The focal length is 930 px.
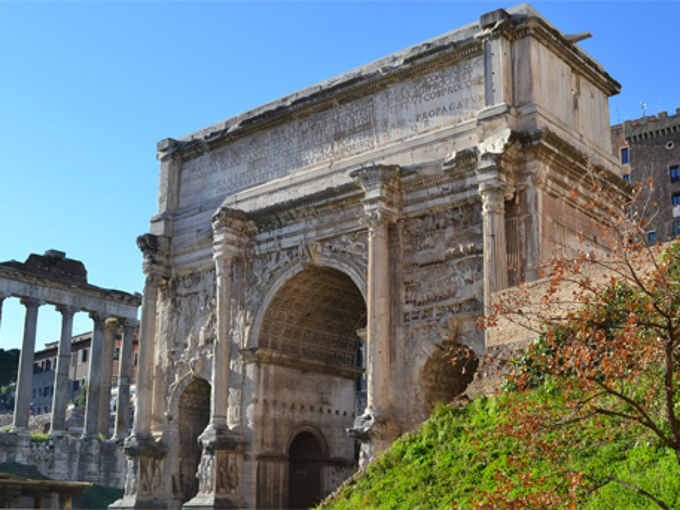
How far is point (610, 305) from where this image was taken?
911 cm

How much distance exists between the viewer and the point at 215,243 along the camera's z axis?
920 inches

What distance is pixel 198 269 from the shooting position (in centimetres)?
2501

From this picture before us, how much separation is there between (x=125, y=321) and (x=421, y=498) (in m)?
34.4

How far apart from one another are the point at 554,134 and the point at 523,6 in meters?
3.06

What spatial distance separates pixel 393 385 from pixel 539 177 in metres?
5.23

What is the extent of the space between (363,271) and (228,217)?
419cm

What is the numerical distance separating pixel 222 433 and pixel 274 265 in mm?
4191

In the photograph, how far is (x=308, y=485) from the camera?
2346 centimetres

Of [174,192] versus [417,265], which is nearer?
[417,265]

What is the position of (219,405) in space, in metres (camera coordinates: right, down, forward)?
(-2.89, 3.61, 22.52)

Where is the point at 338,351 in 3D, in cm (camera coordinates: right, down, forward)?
(-4, 259, 2495)

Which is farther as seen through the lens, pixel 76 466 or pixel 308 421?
pixel 76 466

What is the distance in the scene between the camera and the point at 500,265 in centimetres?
1781

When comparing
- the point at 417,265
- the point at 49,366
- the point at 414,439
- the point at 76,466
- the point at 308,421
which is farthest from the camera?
the point at 49,366

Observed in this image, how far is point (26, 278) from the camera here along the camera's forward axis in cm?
4139

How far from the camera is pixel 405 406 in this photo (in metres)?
19.1

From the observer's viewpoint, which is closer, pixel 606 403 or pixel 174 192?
pixel 606 403

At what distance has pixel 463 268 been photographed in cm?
1901

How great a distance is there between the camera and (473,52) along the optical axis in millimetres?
20040

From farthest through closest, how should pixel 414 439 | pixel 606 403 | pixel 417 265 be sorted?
pixel 417 265, pixel 414 439, pixel 606 403

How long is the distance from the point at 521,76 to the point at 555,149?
1775 millimetres

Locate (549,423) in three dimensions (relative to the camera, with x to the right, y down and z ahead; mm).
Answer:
(1830, 1468, 8046)
